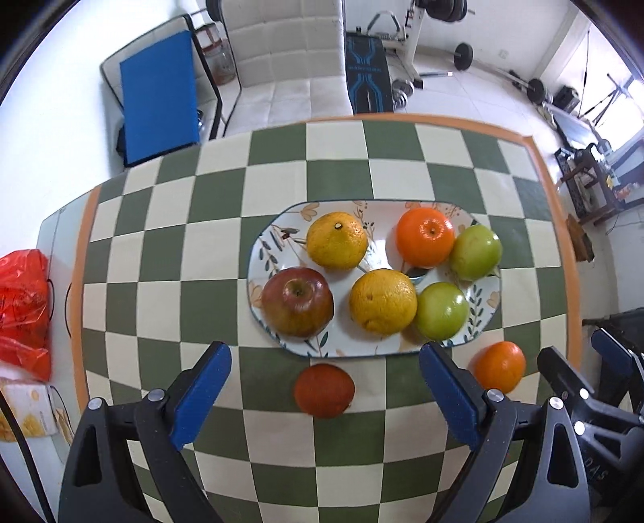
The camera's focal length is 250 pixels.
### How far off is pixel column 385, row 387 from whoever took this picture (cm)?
24.1 cm

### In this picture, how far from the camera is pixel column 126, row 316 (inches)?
10.4 in

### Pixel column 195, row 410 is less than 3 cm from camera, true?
no

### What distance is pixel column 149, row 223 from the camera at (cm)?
28.7 cm

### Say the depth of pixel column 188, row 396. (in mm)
72 mm

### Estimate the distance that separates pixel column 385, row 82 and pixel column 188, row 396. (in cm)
151.3 cm

